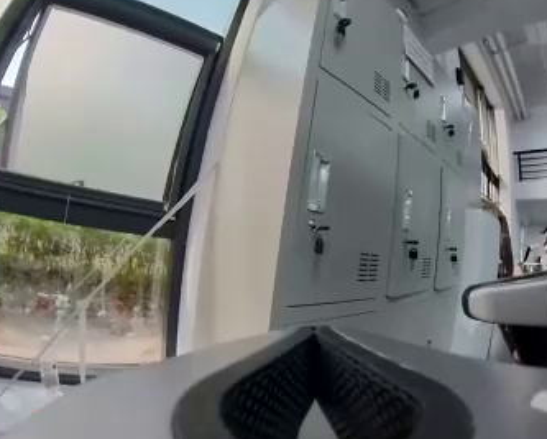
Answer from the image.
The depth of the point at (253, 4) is 96.0 centimetres.
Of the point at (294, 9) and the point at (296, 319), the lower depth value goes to the point at (296, 319).
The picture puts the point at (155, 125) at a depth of 97.9 centimetres.
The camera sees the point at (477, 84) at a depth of 387.2 centimetres.
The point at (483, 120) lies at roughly 393.3 centimetres from the camera.
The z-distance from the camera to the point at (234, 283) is 51.1 centimetres.
